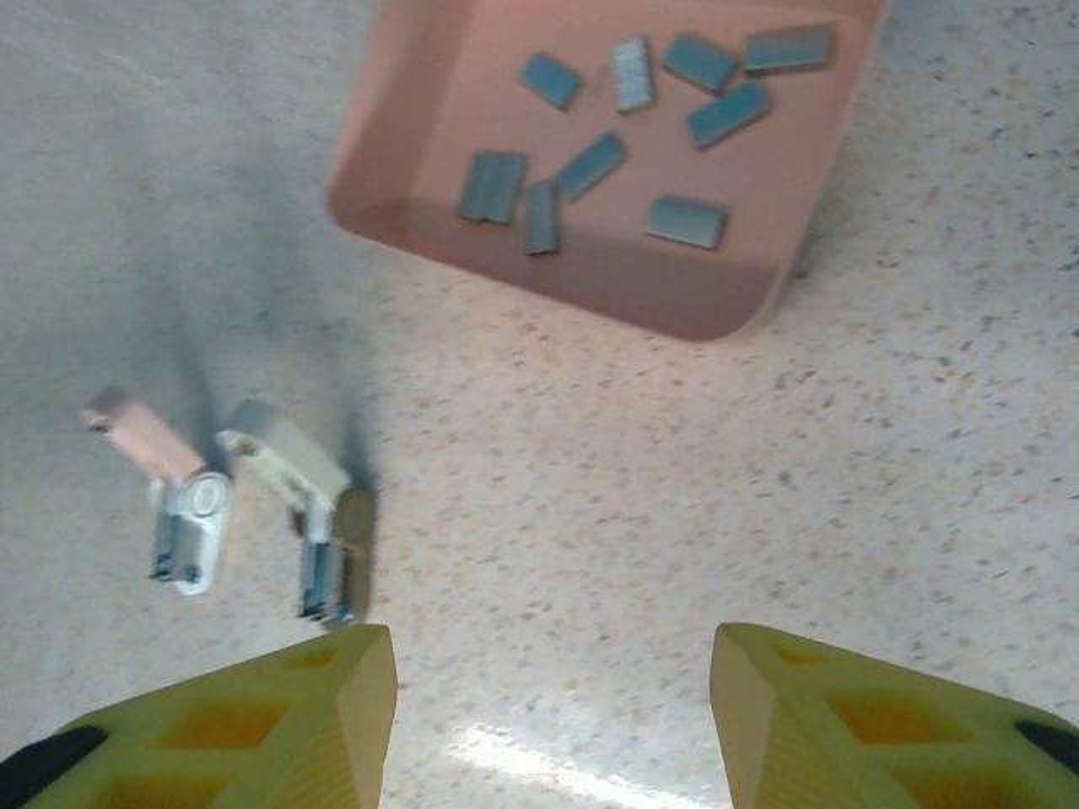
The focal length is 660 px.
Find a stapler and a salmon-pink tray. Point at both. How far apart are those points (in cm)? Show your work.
Stapler: pixel (169, 486), depth ≈ 32.3 cm
Salmon-pink tray: pixel (574, 287), depth ≈ 25.6 cm
Offset in the image plane ≈ 21.4 cm
Depth offset = 32.3 - 25.6 = 6.7 cm
Distance = √(offset in the image plane² + depth offset²) = √(21.4² + 6.7²) = 22.4 cm
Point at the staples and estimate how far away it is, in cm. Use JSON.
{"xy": [590, 162], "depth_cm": 25.0}
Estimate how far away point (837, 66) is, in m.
0.216
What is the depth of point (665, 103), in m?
0.244
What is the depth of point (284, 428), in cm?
24.7
